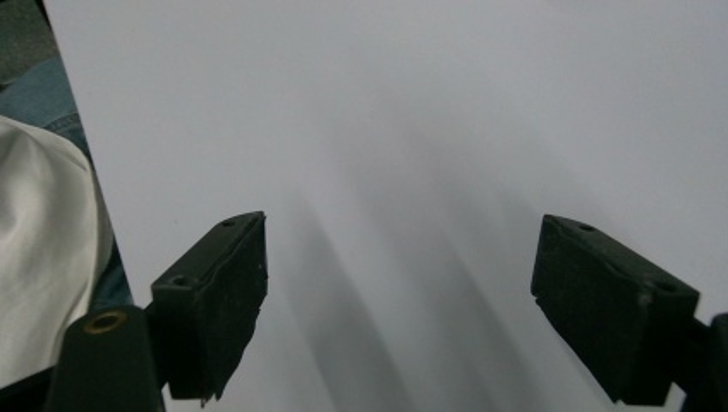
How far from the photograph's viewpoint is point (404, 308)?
0.119 metres

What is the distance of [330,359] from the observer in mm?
114

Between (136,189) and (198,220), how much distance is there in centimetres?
3.0

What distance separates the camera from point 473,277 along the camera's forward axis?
0.122 meters

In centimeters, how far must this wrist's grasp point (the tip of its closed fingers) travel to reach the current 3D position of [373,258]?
1.9

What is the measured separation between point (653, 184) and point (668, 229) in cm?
1.7

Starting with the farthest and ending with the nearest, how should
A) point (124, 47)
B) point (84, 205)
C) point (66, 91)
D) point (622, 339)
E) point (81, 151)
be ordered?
point (66, 91), point (81, 151), point (84, 205), point (124, 47), point (622, 339)

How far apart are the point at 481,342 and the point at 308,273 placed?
5.9 cm

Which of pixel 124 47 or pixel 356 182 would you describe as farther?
pixel 124 47

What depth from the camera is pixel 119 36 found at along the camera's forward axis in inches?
6.88

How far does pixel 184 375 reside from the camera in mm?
61

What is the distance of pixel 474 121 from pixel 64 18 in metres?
0.202

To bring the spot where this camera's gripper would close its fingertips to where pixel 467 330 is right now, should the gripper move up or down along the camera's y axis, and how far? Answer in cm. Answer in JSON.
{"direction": "down", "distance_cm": 3.2}

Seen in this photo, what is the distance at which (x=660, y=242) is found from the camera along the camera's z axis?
11.6 cm

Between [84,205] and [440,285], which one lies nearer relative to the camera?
[440,285]

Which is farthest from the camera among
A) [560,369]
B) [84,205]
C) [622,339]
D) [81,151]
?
[81,151]

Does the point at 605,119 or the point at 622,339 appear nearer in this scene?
the point at 622,339

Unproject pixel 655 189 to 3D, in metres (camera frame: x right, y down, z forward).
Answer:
(0.102, -0.006, 0.130)

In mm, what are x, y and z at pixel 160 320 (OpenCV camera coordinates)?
(-33, 19, 60)

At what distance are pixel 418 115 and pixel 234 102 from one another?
76 millimetres

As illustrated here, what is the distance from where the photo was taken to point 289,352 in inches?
4.51

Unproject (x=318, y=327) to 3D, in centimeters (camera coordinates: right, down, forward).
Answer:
(-1.4, 3.8, 11.8)

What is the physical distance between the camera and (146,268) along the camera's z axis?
0.417 ft

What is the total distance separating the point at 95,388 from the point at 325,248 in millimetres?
86

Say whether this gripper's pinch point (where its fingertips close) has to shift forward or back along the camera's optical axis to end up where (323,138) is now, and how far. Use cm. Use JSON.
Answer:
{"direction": "forward", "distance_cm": 3.3}

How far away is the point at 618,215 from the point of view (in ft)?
0.388

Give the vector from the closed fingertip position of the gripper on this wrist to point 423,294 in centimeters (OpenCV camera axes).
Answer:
(1.1, 2.2, 0.8)
